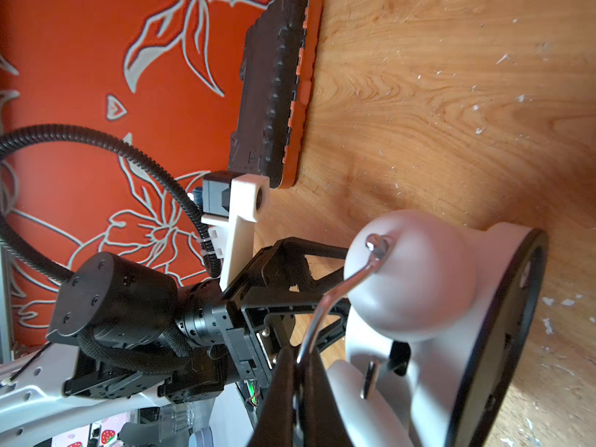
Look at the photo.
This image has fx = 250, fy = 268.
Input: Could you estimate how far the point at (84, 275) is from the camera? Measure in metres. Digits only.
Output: 0.193
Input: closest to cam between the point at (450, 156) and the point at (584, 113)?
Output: point at (584, 113)
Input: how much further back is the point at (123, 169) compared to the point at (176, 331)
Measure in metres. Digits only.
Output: 0.290
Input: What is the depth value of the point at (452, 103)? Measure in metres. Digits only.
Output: 0.198
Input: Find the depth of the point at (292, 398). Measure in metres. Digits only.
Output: 0.072
